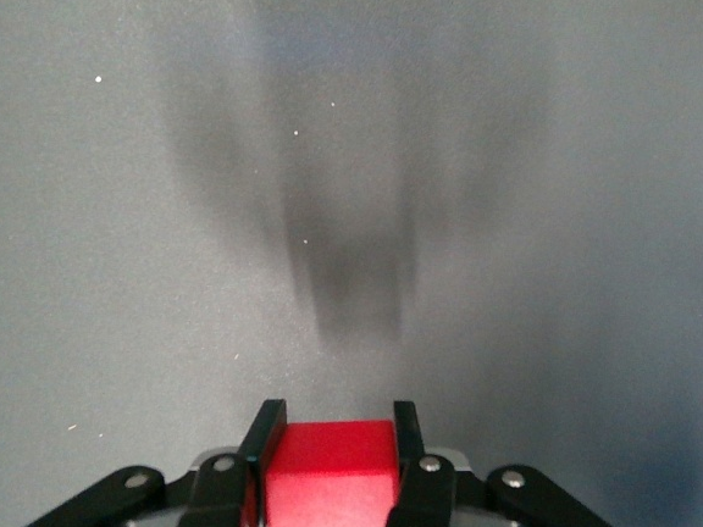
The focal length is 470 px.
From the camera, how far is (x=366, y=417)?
22.6 cm

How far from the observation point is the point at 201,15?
0.165 m

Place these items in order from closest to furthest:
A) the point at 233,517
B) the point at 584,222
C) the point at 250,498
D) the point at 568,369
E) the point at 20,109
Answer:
the point at 233,517 → the point at 250,498 → the point at 20,109 → the point at 584,222 → the point at 568,369

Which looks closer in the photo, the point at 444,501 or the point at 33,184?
the point at 444,501

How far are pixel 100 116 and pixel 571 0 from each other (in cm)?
17.9

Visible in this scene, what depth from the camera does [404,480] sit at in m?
0.111

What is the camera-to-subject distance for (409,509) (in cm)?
9.2

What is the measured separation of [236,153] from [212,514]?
129 millimetres

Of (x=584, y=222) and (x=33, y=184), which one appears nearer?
(x=33, y=184)

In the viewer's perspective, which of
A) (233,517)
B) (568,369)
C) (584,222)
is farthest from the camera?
(568,369)

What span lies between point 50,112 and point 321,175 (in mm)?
99

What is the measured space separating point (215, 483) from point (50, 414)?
14.4 cm

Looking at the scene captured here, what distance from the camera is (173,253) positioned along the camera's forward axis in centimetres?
19.1

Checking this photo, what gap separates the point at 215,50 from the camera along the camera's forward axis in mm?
169

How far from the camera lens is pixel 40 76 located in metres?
0.166

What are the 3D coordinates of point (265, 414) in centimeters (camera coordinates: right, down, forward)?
(-2.7, 4.7, 14.8)

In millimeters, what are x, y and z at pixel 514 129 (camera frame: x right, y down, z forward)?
(66, -54, 189)

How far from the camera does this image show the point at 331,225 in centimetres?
19.4

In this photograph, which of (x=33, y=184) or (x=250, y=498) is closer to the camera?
(x=250, y=498)

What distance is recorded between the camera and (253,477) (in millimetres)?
121

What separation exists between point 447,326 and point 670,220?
111 millimetres

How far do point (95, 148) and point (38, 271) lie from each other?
0.184 feet

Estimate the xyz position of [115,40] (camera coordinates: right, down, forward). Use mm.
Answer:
(-82, -77, 165)
